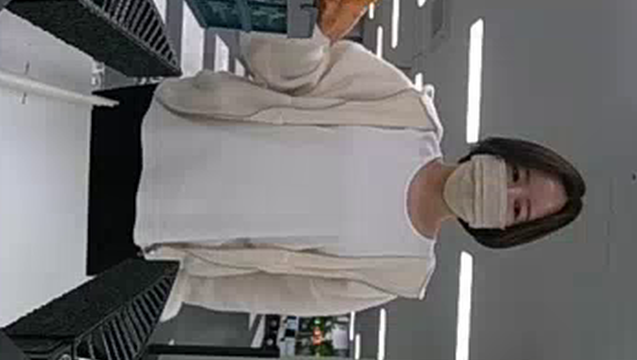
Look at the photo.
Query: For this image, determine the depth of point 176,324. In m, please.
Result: 3.166
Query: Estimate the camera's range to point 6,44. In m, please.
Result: 0.452
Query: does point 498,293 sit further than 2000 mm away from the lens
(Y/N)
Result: Y
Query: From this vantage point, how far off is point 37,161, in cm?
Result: 50.2
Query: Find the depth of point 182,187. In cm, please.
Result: 69.4
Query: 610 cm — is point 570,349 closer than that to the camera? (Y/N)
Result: Y
